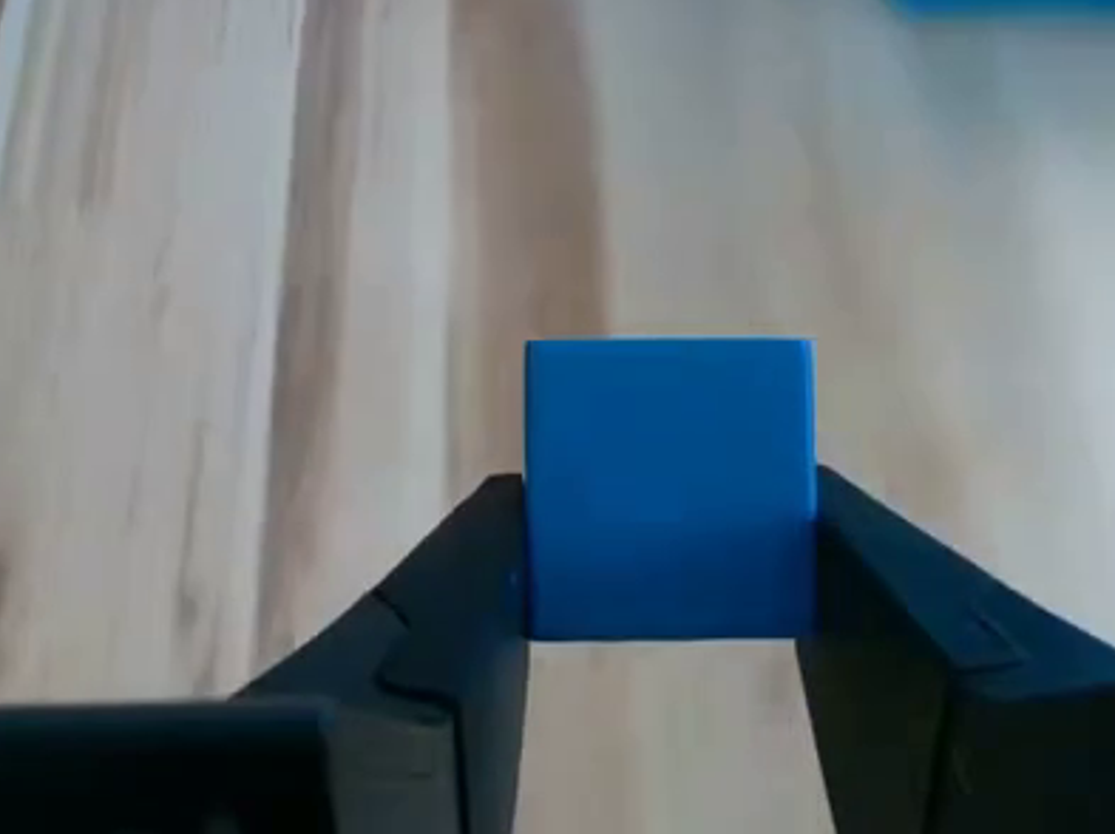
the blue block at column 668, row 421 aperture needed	29 millimeters.
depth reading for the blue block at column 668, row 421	94 millimeters.
